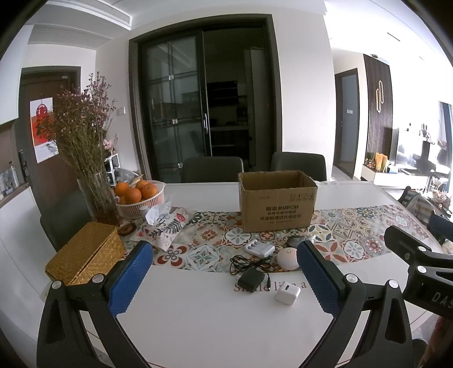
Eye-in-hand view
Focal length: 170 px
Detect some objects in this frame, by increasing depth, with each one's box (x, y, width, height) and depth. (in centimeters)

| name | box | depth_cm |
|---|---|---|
| white power adapter | [276, 282, 25, 23] | 29.2 |
| black power adapter | [237, 268, 27, 25] | 35.6 |
| white round device | [276, 247, 23, 23] | 39.3 |
| white battery charger | [244, 239, 31, 19] | 44.9 |
| floral tissue pack | [131, 207, 64, 44] | 47.5 |
| brown cardboard box | [239, 171, 78, 61] | 47.7 |
| glass flower vase | [77, 170, 42, 56] | 48.4 |
| orange fruit | [125, 188, 17, 16] | 61.2 |
| white plastic basket | [116, 180, 50, 39] | 62.3 |
| orange fruit | [141, 183, 18, 17] | 65.6 |
| orange fruit | [114, 182, 16, 15] | 69.2 |
| black chair | [182, 157, 61, 26] | 99.6 |
| black chair | [271, 152, 56, 29] | 100.9 |

